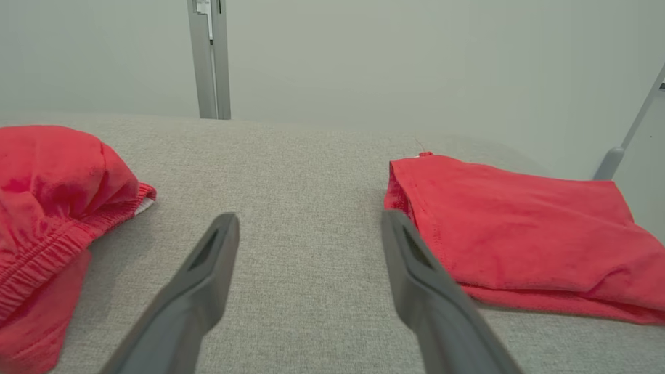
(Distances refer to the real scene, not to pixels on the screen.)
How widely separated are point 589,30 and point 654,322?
740 millimetres

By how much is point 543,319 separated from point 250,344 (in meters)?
0.199

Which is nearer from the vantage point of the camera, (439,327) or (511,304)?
(439,327)

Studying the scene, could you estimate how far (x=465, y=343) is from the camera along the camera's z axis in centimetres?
6.8

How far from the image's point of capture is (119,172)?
0.221 m

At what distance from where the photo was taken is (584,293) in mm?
265

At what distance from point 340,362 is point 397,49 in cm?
71.7

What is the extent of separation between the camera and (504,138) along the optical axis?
91.2 cm

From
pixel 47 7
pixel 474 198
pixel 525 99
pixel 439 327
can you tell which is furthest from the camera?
pixel 525 99

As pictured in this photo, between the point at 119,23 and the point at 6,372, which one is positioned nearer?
the point at 6,372

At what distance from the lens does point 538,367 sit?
0.227m

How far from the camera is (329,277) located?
0.851ft

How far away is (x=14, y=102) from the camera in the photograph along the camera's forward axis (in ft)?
2.525

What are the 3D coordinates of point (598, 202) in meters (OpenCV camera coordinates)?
(0.229, 0.014, 0.328)

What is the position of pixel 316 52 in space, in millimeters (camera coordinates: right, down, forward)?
(-36, -292, 786)

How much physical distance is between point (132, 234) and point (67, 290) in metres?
0.074

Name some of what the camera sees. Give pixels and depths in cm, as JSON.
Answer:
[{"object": "garment", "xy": [14, 224], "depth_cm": 16.6}]

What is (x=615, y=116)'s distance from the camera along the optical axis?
0.893 metres
